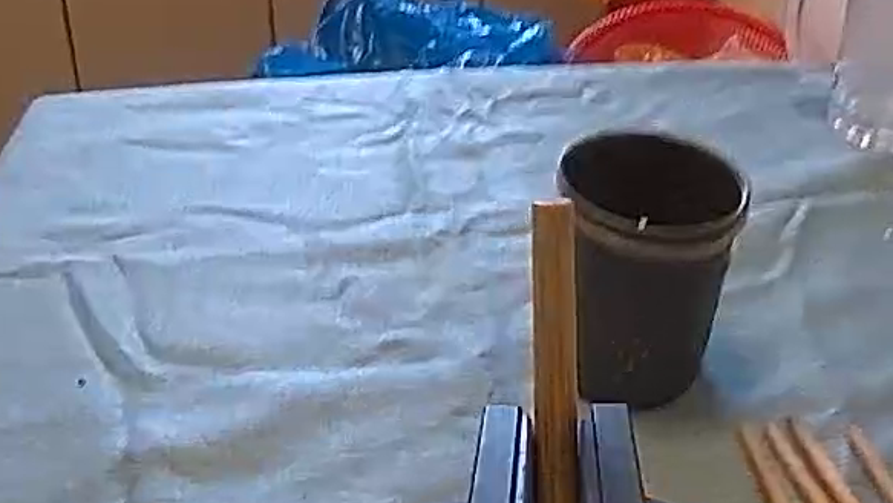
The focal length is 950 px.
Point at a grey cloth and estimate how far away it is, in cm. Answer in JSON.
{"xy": [221, 333], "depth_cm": 44.0}
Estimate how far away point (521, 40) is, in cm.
89.3
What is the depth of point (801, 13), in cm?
119.5
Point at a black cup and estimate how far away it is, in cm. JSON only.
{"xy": [628, 250], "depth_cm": 37.0}
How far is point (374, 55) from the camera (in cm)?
104.2
